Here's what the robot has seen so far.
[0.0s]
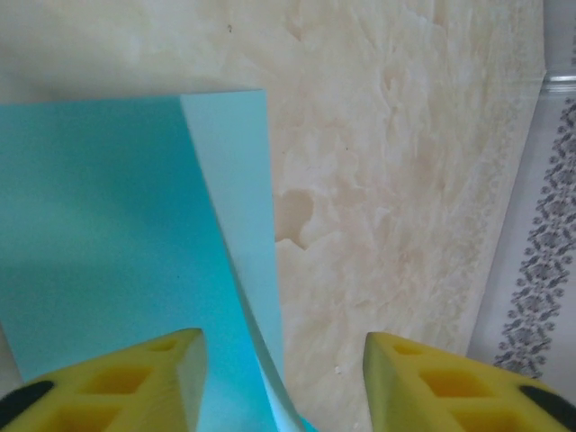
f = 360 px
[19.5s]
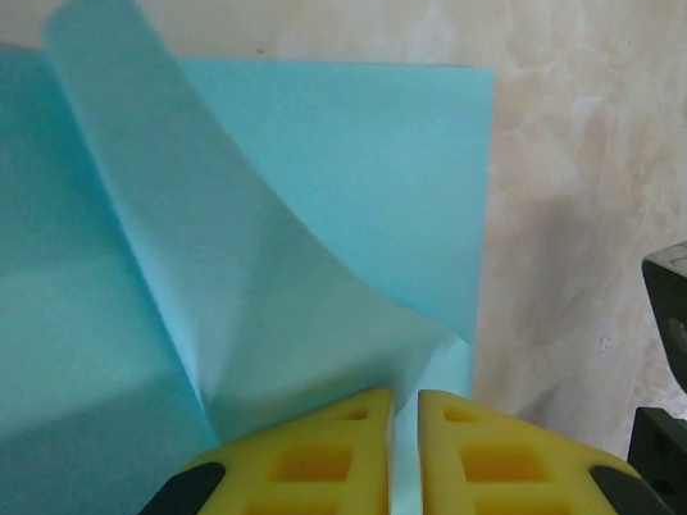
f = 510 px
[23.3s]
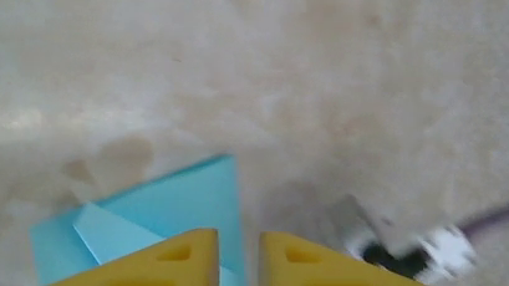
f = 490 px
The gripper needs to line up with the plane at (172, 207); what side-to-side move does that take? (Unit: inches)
1.2 to the left
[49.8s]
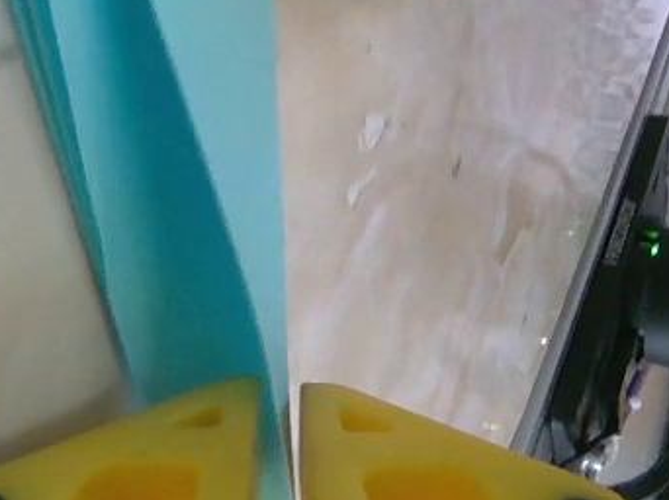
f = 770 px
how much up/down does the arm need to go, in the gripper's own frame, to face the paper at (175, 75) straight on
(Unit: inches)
1.7 up
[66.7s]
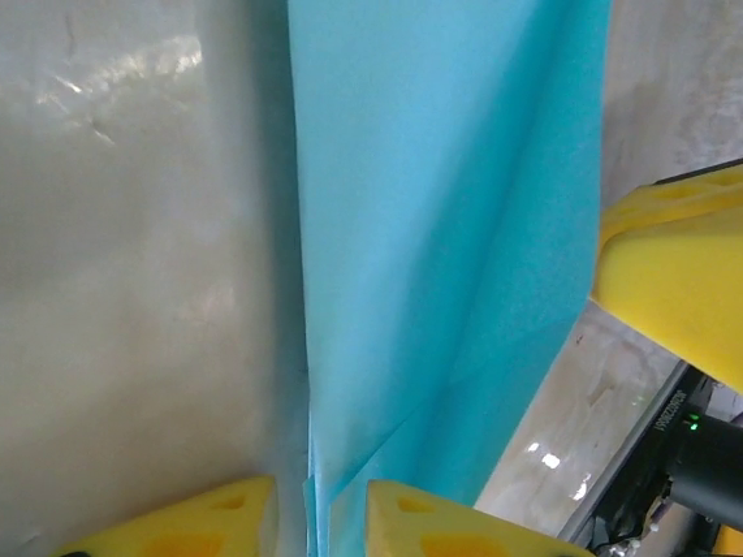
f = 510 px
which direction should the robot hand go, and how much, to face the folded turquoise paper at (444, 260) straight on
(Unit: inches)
1.0 to the right, 1.4 up
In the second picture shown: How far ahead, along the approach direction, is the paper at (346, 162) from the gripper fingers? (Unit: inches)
0.3
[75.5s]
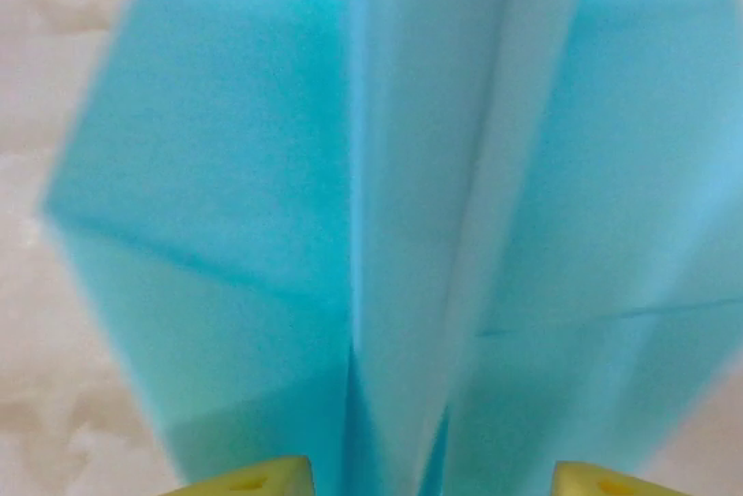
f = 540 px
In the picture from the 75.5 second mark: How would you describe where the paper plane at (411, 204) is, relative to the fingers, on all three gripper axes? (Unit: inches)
0.2 to the left, 1.6 up, 1.2 forward
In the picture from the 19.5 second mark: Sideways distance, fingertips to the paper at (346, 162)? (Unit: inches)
0.4 to the left
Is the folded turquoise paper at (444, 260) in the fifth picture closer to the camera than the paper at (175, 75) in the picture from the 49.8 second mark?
No.
